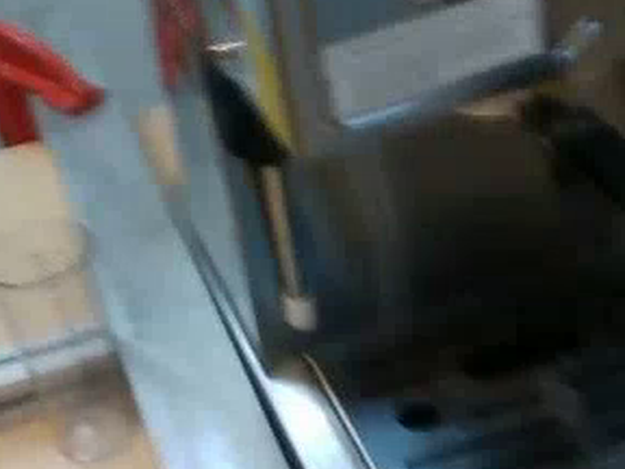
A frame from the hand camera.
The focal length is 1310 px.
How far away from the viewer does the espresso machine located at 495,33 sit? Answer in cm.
40.6

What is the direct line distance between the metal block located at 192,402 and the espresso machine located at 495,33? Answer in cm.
24.9

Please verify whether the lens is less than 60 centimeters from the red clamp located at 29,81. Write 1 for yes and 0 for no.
0

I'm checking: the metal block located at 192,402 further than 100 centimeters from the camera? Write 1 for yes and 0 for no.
0

